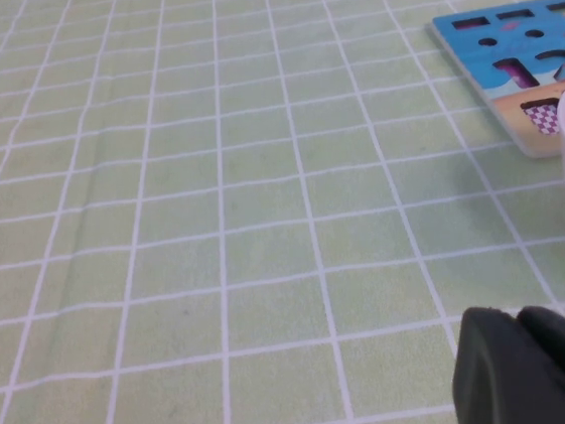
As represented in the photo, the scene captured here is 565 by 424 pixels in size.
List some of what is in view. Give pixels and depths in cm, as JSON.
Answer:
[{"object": "board", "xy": [478, 50], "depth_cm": 43.9}]

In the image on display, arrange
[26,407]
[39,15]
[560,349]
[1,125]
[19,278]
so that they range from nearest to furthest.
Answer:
[560,349] → [26,407] → [19,278] → [1,125] → [39,15]

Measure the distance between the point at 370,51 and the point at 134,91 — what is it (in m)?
0.18

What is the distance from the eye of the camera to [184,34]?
0.54 m

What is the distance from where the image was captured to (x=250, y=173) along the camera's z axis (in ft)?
1.22

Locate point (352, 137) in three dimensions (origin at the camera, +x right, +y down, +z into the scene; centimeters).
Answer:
(4.4, -4.7, 38.7)

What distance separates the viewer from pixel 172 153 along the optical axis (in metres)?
0.40

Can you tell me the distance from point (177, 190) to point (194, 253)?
5.8 centimetres

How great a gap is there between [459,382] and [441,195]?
0.23 meters

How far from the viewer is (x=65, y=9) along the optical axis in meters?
0.62

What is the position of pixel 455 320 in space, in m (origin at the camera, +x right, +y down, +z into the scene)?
(0.076, 0.048, 0.270)

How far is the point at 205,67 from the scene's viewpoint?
48.6 centimetres

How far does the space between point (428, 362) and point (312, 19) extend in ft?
1.18

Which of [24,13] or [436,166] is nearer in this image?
[436,166]

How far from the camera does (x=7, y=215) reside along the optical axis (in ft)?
1.22

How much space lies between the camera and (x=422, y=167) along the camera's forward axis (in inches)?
13.97

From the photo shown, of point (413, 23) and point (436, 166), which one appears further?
point (413, 23)

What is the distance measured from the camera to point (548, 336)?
0.10 metres
